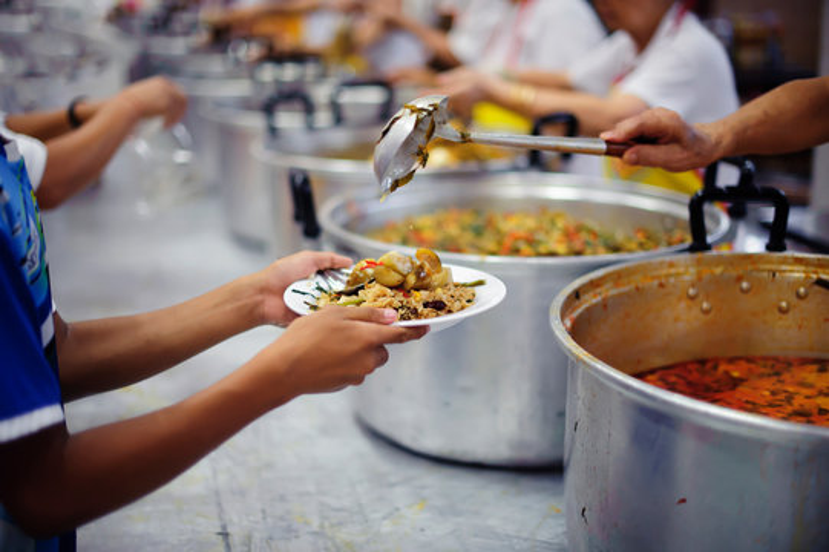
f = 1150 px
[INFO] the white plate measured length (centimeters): 21
